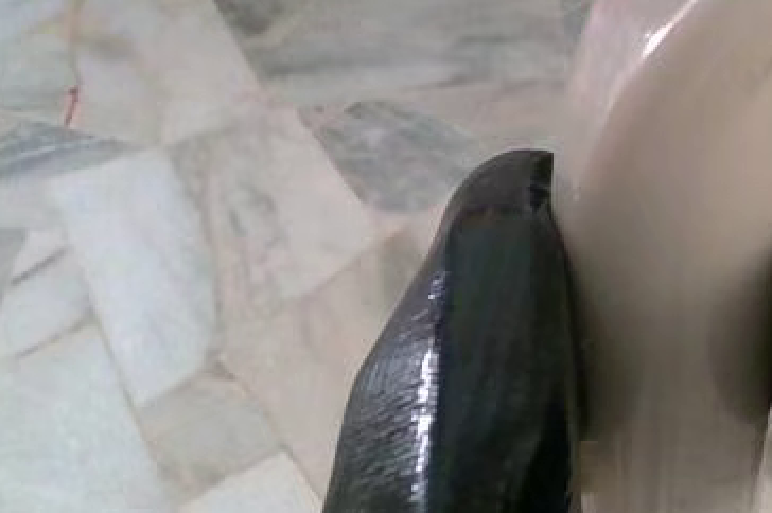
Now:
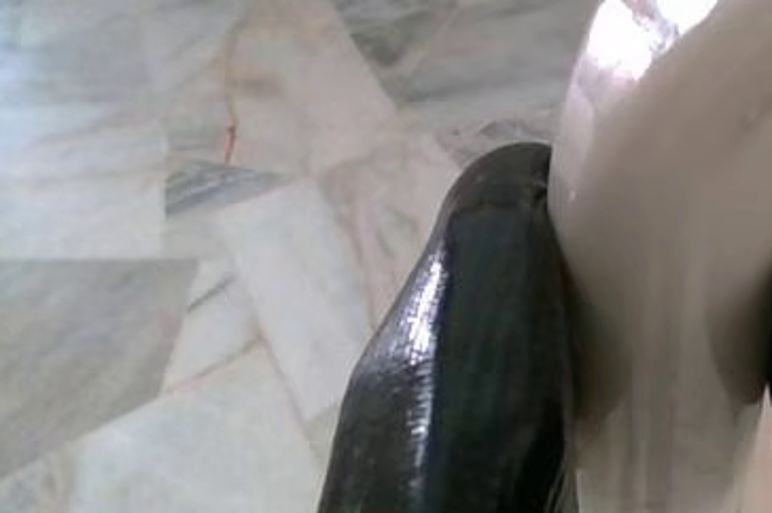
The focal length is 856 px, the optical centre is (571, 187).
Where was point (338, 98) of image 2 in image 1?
[196, 66]
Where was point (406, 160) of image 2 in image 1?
[265, 135]
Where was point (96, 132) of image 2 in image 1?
out of view
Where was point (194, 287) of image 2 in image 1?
[19, 259]
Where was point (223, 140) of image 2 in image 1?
[63, 102]
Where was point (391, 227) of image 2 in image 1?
[245, 205]
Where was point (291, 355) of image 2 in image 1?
[126, 336]
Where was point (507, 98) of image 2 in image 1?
[377, 78]
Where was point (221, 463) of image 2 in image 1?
[38, 450]
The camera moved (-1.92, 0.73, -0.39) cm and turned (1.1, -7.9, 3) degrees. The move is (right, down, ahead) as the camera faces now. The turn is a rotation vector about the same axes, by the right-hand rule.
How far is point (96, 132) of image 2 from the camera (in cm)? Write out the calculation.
Same point in image 1: out of view, so can't triangulate
Depth by eye ≈ 116.3 cm
